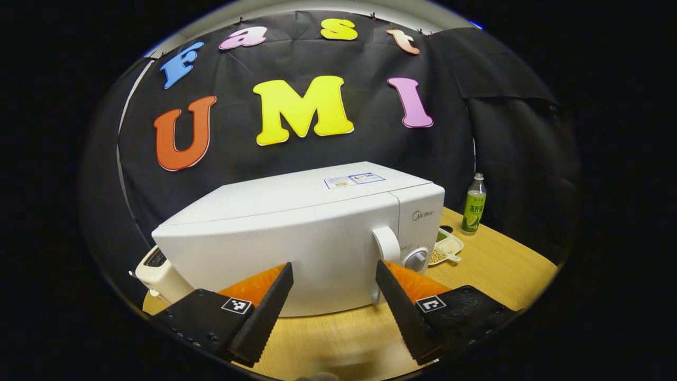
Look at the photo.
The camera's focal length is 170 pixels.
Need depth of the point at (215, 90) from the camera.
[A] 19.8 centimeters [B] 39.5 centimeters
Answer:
B
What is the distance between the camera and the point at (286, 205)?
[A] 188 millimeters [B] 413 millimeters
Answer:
A
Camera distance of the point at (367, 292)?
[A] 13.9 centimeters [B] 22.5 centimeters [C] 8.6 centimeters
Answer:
B
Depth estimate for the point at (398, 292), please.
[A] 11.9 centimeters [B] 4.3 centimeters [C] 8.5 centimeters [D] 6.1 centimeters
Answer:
C
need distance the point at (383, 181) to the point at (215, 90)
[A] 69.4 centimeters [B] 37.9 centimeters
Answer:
A
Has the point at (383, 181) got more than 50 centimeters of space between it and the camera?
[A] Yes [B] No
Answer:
B
